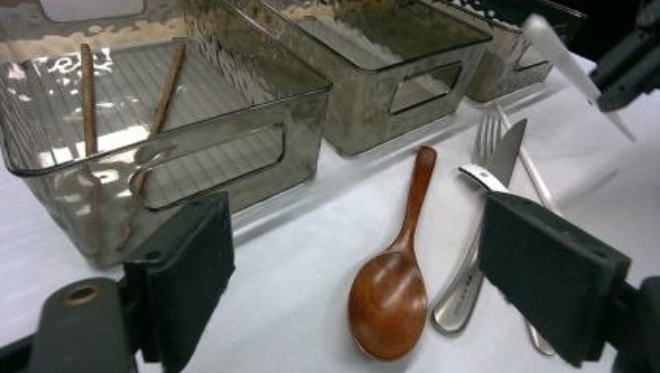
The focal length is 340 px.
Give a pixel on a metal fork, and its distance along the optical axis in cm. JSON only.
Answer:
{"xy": [487, 135], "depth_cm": 31.8}

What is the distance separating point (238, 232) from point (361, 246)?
7.8cm

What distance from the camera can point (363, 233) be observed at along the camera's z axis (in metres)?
0.222

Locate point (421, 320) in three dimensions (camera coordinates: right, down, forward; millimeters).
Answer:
(46, 68, 170)

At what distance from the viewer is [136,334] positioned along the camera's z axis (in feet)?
0.207

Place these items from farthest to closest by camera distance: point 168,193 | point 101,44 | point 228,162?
point 101,44
point 228,162
point 168,193

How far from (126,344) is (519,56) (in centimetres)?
38.4

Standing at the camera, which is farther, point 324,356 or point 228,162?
point 228,162

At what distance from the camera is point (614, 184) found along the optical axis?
29.4 centimetres

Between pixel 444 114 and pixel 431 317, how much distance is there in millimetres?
206

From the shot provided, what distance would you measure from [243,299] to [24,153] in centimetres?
12.3

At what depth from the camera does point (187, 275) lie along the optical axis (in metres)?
0.071

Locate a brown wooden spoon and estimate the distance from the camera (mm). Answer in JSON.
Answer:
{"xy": [394, 280], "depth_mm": 179}

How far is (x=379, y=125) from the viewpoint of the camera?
263 mm

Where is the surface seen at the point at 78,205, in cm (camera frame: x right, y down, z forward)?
(-11.0, 0.8, 14.7)

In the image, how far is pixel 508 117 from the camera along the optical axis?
350 millimetres

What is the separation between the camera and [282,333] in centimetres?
17.1

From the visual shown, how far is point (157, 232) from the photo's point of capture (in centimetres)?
7.6

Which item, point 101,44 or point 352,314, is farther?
point 101,44
